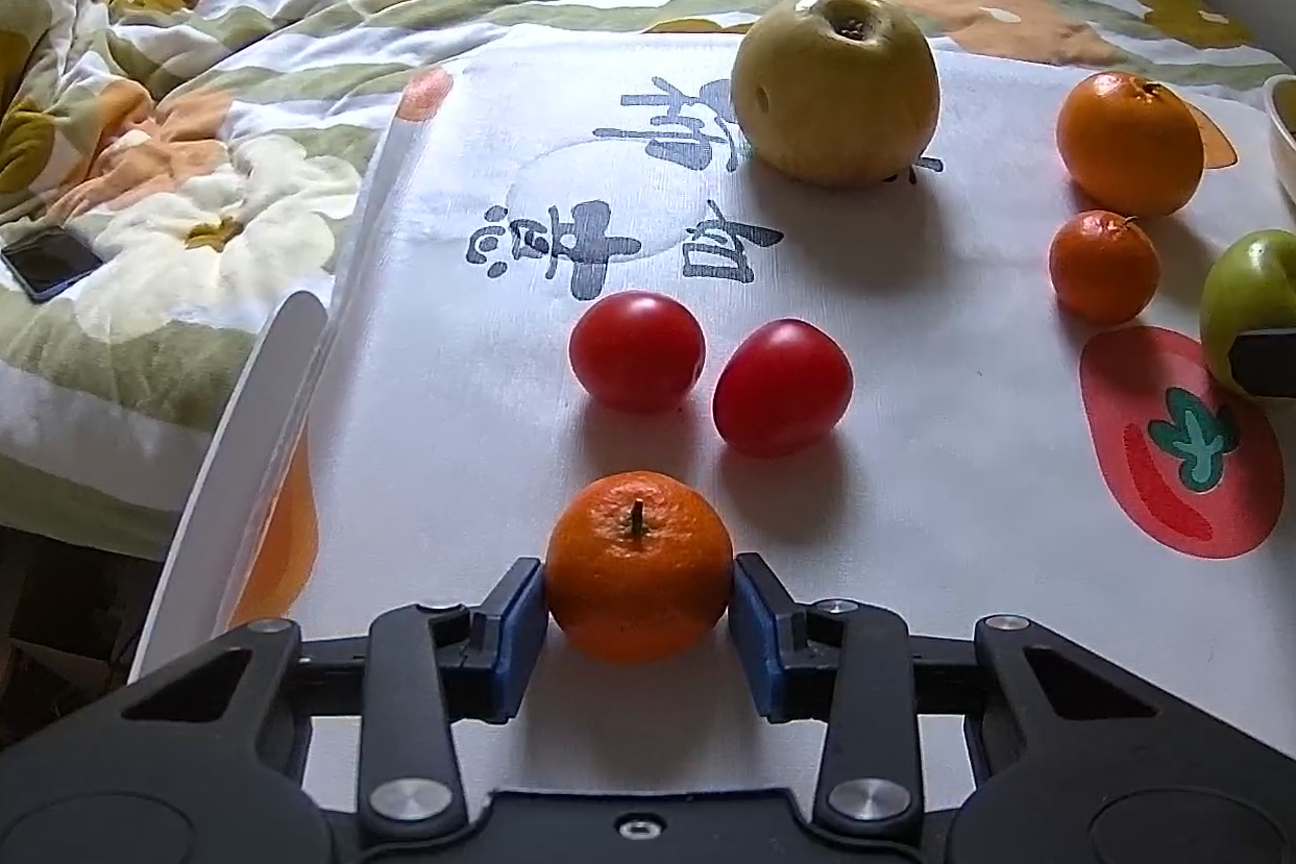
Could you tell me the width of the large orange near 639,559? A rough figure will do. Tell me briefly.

Around 3 cm across.

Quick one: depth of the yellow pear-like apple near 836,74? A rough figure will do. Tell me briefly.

Roughly 22 cm from the viewpoint.

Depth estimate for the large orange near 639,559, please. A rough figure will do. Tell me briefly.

The camera is 13 cm from the large orange near 639,559.

